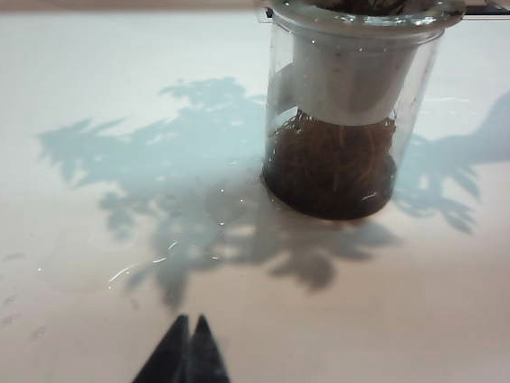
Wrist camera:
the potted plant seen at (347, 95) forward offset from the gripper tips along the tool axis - 15.7 cm
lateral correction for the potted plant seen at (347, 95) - right
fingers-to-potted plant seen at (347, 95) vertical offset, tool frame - up: 0.3 cm
